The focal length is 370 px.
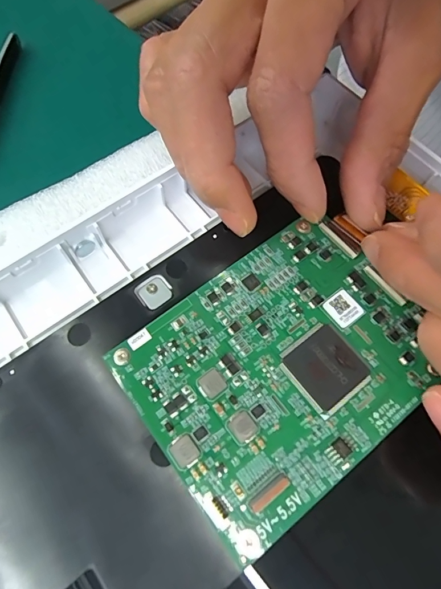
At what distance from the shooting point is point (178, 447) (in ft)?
0.35

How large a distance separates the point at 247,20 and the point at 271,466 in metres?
0.13

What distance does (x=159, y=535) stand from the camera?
0.339 feet

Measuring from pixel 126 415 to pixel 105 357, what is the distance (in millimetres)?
19

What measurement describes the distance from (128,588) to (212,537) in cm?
2.6

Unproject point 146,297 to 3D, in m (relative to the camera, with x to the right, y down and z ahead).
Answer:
(-0.027, 0.001, 0.132)

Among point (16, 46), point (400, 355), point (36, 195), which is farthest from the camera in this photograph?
point (16, 46)

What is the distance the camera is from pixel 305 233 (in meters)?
0.14

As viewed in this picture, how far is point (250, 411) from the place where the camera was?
4.48 inches

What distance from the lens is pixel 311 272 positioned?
132 millimetres

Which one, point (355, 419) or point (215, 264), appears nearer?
point (355, 419)

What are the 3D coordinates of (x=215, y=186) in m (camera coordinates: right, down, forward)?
(-0.002, -0.034, 0.114)

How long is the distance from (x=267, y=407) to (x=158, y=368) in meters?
0.04

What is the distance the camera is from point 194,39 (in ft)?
0.33

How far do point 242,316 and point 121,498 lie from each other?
0.212 ft

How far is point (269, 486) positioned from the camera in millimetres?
107

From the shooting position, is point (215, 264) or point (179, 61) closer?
point (179, 61)

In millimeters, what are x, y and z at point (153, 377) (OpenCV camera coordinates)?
(-21, 26, 115)

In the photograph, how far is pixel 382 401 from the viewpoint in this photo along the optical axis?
11.8 cm

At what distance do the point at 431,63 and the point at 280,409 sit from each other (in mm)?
120

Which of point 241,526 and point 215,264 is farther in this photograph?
point 215,264

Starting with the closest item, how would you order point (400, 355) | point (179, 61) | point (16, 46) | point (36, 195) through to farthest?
point (179, 61), point (400, 355), point (36, 195), point (16, 46)

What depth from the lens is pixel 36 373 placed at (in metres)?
0.12
